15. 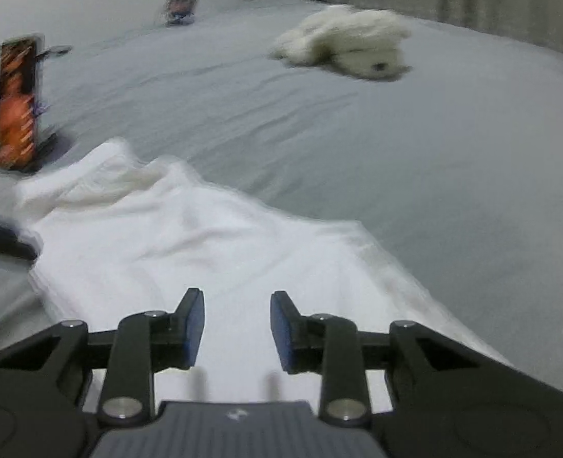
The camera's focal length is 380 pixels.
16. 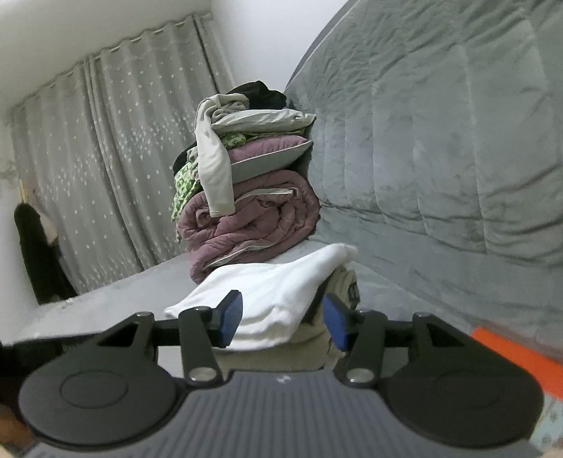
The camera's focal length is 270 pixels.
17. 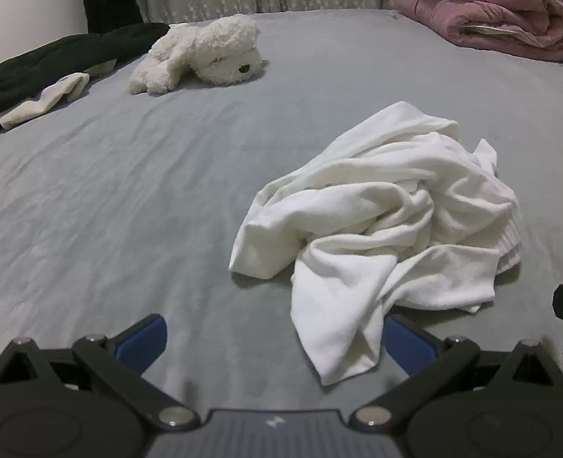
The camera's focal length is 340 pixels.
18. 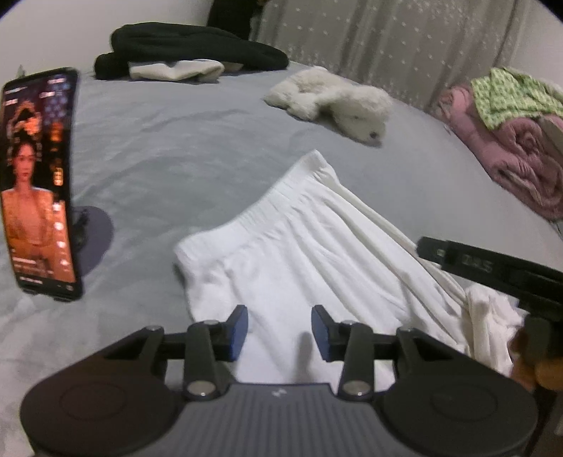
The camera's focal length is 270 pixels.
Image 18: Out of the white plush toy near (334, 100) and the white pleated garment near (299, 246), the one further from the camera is the white plush toy.
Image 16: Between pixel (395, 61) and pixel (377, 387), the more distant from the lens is pixel (395, 61).
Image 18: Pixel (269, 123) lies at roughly 45.1 centimetres from the camera.
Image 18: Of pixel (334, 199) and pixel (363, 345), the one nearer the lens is pixel (363, 345).
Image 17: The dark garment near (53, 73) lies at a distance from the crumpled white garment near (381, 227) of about 86.8 centimetres.
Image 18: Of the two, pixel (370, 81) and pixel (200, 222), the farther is pixel (370, 81).
